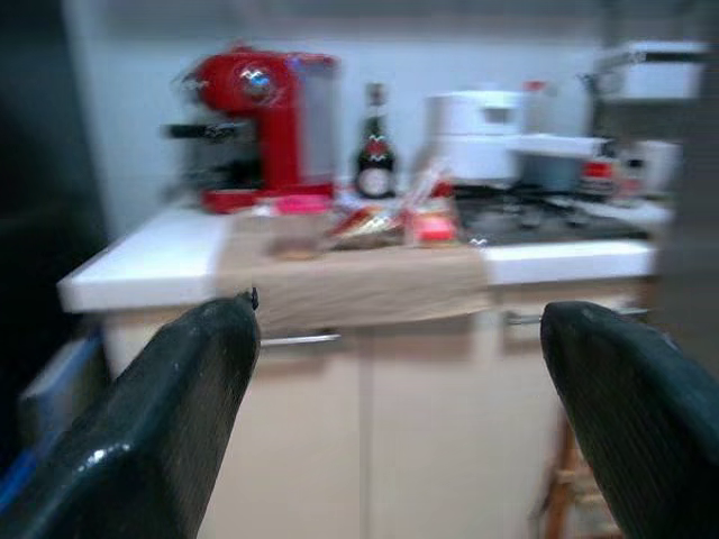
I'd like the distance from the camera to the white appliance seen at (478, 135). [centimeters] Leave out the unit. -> 85.5
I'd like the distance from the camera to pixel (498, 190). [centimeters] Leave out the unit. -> 90.6
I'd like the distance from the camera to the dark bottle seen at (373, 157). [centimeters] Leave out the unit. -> 96.1
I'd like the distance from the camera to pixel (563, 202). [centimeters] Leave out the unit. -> 84.7
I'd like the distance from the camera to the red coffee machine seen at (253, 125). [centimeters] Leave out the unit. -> 85.9
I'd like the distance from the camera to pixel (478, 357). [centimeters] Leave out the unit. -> 64.0
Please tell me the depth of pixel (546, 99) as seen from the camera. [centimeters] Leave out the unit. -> 95.3
